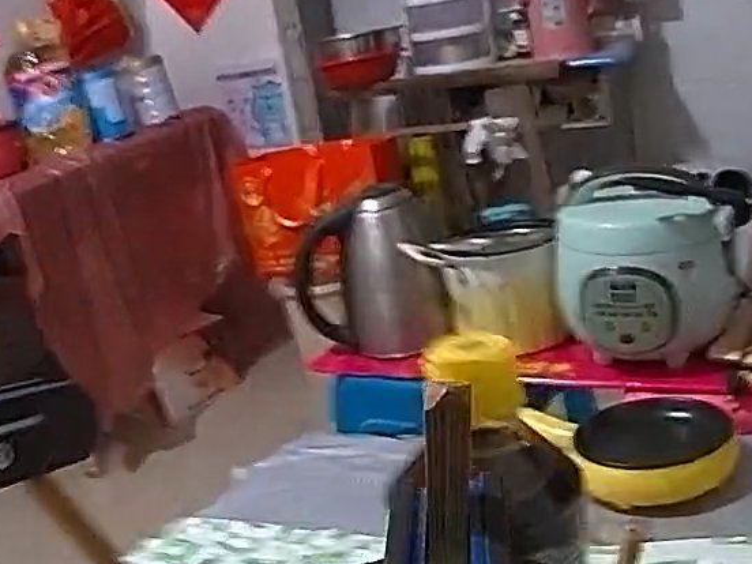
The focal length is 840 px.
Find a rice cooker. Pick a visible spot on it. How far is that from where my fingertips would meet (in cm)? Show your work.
Where the fingertips would meet: at (456, 523), depth ≈ 12.9 cm
Rice cooker: at (649, 284), depth ≈ 90.9 cm
Ahead = object depth - fingertip depth = 90.9 - 12.9 = 78.0 cm
Right of the fingertips ≈ 21.9 cm
Down from the fingertips ≈ -4.5 cm
Straight-line distance = √(ahead² + right² + down²) = √(78.0² + 21.9² + (-4.5)²) = 81.1 cm
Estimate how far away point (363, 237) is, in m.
1.120
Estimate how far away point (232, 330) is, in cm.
234.9
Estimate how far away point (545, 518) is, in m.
0.286
